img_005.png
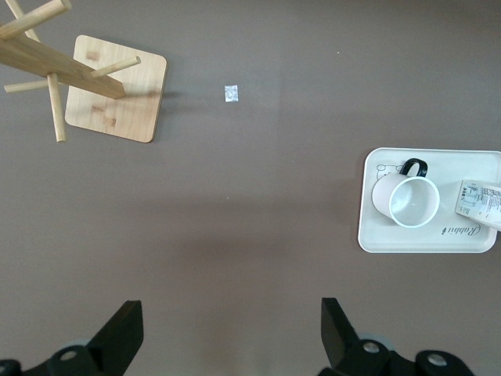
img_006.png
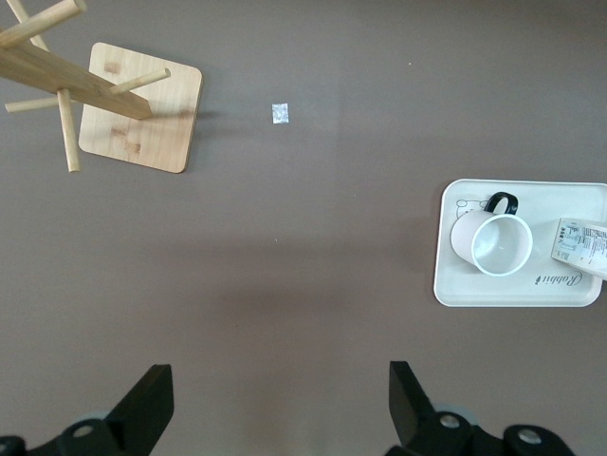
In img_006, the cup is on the right.
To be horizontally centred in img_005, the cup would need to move left.
